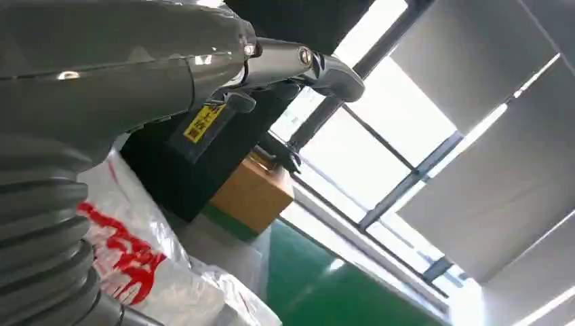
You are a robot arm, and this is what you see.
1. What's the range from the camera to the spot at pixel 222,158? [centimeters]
roughly 43.7 cm
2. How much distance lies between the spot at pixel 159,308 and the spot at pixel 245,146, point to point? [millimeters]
roughly 245 mm
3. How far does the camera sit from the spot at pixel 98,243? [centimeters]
roughly 23.8 cm
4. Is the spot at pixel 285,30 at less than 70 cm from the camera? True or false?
true
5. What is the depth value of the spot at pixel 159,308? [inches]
roughly 9.2 in
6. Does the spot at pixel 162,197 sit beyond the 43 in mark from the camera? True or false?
false
